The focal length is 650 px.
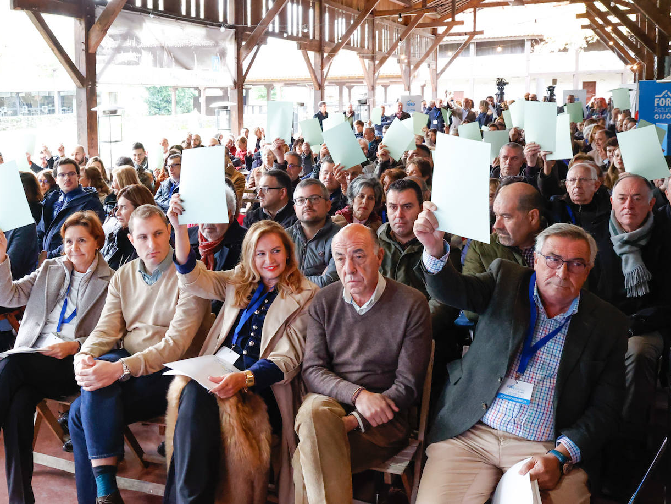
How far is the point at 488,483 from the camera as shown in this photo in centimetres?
221

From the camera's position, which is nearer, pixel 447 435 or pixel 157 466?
pixel 447 435

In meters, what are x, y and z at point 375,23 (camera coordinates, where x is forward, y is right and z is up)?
(18.62, 1.13, 6.48)

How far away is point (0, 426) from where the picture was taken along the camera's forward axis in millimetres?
2670

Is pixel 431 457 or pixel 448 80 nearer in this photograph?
pixel 431 457

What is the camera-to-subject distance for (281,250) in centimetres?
271

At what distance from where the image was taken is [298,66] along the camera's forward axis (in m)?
22.2

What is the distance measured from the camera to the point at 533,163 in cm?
498

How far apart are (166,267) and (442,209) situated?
4.46 feet

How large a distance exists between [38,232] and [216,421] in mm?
3259

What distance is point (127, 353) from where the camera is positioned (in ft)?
9.43

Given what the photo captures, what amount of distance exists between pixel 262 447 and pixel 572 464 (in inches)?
42.5

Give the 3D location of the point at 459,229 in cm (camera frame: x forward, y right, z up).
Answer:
(211, 40, 7)

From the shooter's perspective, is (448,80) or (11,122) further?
(448,80)

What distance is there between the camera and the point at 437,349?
3.03 m

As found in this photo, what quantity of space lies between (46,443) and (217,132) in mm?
9569

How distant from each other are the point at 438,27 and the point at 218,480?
25.3 m

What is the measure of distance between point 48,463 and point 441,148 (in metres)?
2.24

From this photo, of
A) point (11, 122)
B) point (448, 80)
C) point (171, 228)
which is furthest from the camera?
point (448, 80)

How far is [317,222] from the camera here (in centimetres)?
373

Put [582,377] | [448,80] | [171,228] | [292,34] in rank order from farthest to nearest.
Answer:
[448,80] > [292,34] > [171,228] > [582,377]

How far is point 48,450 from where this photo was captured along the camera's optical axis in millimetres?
3208

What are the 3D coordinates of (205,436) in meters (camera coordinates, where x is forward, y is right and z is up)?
(2.34, -0.47, -0.66)
